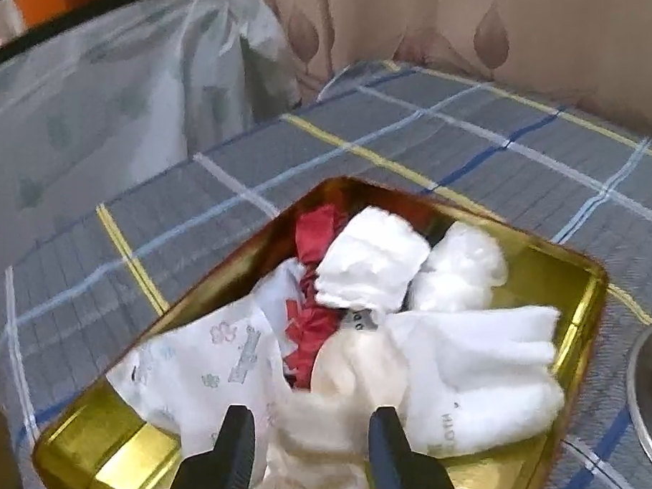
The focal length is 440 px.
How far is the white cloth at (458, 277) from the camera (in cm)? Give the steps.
Actual span: about 3.8 cm
Opposite edges: (427, 257), (491, 298)
Span in pixels = sqrt((491 - 427)^2 + (298 - 257)^2) = 76 px
Distance from the camera = focal length * actual span / span in pixels = 440 * 3.8 / 76 = 22.0 cm
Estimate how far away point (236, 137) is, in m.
0.435
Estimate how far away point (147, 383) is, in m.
0.187
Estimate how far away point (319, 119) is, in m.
0.441
